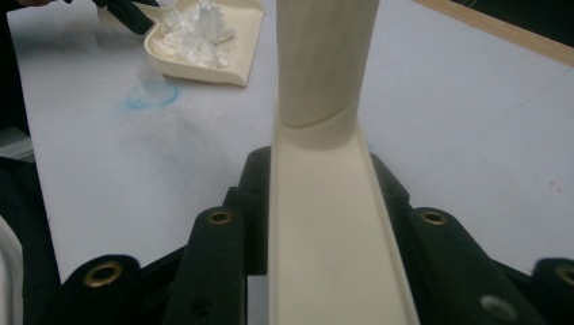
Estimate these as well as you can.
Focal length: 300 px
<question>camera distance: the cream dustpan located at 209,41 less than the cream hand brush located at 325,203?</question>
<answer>No.</answer>
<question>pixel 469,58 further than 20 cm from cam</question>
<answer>Yes.</answer>
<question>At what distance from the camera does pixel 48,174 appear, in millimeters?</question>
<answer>About 225 mm.</answer>
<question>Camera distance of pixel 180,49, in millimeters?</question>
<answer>About 310 mm.</answer>
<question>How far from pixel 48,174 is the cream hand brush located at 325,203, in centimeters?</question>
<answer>About 24.3 cm.</answer>
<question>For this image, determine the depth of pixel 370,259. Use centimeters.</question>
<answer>About 6.7 cm.</answer>
